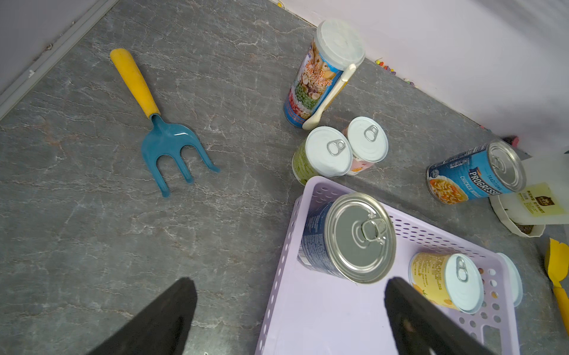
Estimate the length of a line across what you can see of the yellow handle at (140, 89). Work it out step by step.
Actual span ≈ 9.9 cm
Edges: (116, 48), (154, 113)
Apparent span = sqrt((154 - 116)^2 + (113 - 48)^2) = 75 px
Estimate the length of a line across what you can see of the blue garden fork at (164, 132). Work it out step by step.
Actual span ≈ 20.4 cm
Edges: (120, 48), (191, 183)
Apparent span = sqrt((191 - 120)^2 + (183 - 48)^2) = 153 px
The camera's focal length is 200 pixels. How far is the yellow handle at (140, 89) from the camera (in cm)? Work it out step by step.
Distance from the camera = focal length * actual span / apparent span = 200 * 9.9 / 75 = 26.4 cm
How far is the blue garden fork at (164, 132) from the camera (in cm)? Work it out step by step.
Distance from the camera = focal length * actual span / apparent span = 200 * 20.4 / 153 = 26.7 cm
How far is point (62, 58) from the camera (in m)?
0.27
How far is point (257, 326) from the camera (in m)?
0.25
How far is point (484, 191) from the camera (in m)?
0.33
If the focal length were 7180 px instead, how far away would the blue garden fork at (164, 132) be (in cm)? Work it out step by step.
Distance from the camera = focal length * actual span / apparent span = 7180 * 20.4 / 153 = 957.3 cm
